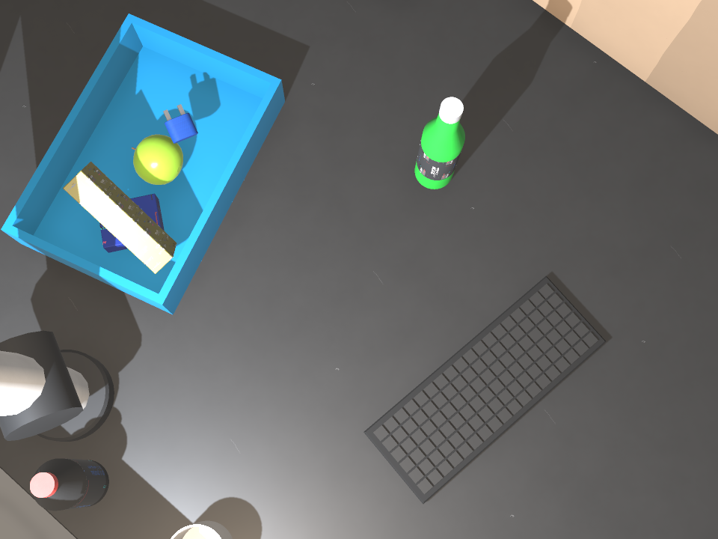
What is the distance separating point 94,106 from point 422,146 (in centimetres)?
50.9

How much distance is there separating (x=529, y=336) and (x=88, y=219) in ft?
2.253

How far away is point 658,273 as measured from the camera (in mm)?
1262

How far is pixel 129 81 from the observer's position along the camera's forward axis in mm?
1322

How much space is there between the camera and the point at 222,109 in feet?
4.307

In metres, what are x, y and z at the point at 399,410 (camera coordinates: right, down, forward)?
(0.057, 0.202, 1.191)

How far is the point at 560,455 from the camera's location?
1195 mm

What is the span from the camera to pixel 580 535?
46.04 inches

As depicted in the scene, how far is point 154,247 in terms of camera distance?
45.28 inches

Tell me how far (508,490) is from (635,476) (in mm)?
183

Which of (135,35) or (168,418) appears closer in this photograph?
(168,418)

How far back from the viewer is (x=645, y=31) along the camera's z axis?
1241mm

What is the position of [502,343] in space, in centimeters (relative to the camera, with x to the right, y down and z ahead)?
(21.0, 10.9, 121.9)

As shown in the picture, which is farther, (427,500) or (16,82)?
(16,82)

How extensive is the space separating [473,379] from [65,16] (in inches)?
34.41

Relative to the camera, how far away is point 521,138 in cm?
131.1

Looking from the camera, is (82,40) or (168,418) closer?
(168,418)

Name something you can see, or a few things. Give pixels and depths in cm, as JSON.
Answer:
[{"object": "plug", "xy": [180, 126], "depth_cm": 122.1}, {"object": "keyboard", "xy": [484, 388], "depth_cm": 120.3}]
